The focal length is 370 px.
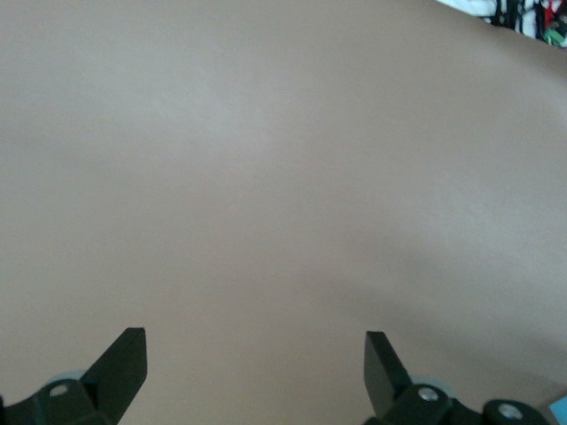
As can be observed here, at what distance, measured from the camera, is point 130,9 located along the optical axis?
1.929 feet

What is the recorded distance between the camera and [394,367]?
120 mm

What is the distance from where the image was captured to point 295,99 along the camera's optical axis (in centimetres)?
59.2

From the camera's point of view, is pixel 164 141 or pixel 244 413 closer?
pixel 164 141

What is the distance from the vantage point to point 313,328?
63.3 centimetres

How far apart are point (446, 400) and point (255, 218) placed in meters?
0.523

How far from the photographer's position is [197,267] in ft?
2.069

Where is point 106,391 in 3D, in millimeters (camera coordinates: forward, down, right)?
(117, 57, -56)

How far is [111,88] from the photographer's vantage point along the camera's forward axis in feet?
1.980

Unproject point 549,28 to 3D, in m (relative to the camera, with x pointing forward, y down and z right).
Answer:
(0.556, -0.276, 0.398)

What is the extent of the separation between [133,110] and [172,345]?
16.01 inches

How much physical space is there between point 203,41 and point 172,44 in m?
0.052

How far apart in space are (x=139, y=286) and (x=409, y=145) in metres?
0.509

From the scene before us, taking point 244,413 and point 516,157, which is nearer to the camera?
point 516,157

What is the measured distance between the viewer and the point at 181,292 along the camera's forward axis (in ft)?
2.089

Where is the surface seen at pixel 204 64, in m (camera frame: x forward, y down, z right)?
(0.593, -0.237, -0.126)

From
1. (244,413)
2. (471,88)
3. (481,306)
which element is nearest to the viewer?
(471,88)

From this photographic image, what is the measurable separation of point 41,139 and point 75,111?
3.02 inches

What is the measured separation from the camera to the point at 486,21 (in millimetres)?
569

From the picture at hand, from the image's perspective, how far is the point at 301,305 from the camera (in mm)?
630

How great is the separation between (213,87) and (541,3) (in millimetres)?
512

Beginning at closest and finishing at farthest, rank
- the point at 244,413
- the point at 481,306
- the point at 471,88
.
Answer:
the point at 471,88 → the point at 481,306 → the point at 244,413

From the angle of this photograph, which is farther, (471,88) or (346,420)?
(346,420)
